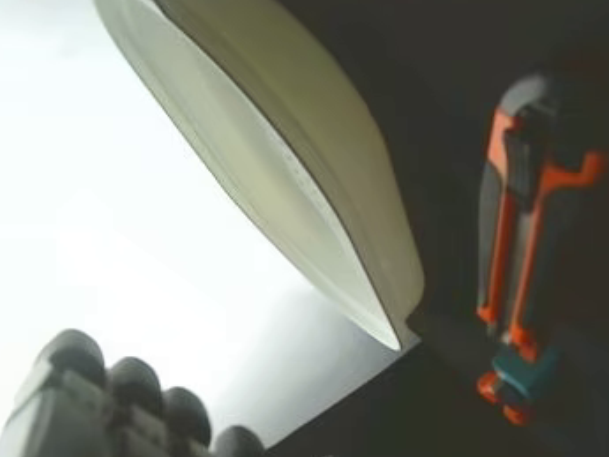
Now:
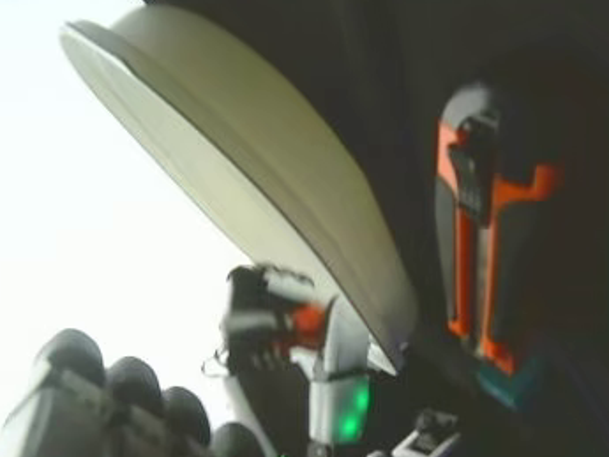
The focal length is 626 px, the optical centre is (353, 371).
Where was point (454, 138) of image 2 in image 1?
[510, 124]
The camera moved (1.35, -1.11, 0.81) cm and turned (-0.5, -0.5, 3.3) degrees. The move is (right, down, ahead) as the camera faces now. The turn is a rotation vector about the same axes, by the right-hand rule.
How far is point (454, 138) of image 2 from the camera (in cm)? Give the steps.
In image 1: (510, 124)
Lens distortion: too large to triangulate
Depth ≈ 14.8 cm
